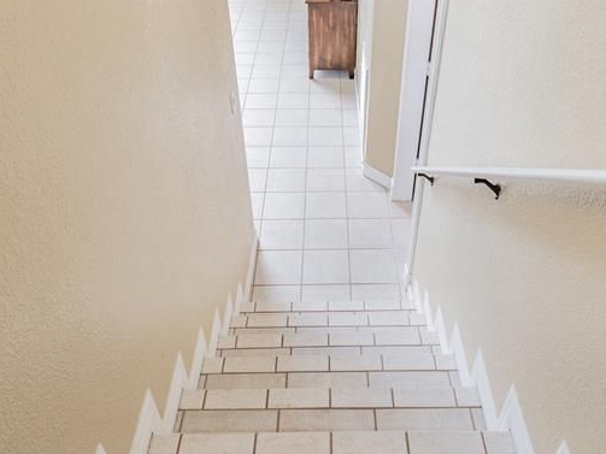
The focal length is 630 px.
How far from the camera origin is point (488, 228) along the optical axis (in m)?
2.18

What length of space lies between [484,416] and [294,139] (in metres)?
3.91

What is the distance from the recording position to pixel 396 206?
16.3 ft

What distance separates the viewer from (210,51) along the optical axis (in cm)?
287

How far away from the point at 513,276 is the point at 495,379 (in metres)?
0.41

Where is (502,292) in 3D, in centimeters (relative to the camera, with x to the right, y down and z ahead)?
(64, 21, 199)

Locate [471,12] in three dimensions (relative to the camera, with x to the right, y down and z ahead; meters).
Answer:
(0.63, -0.81, 2.29)

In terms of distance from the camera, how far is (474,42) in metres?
2.26

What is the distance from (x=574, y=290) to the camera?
1428 millimetres

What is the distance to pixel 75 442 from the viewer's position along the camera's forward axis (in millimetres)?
1418

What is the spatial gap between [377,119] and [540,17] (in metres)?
3.16

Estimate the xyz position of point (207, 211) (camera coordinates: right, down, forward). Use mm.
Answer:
(-418, -74, 2822)

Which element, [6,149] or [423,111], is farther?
[423,111]

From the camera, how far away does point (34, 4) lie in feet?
3.80

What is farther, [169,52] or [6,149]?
[169,52]

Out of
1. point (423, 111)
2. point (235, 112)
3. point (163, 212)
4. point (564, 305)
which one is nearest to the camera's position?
point (564, 305)

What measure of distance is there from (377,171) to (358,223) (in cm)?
53

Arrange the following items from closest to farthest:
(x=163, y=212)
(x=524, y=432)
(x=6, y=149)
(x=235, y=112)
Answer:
(x=6, y=149) < (x=524, y=432) < (x=163, y=212) < (x=235, y=112)

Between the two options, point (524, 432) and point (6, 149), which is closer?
point (6, 149)

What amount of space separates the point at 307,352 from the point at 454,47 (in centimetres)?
160

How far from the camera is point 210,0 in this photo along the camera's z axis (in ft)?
9.36

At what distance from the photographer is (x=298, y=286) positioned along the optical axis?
14.2ft

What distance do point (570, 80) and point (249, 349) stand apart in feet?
7.72
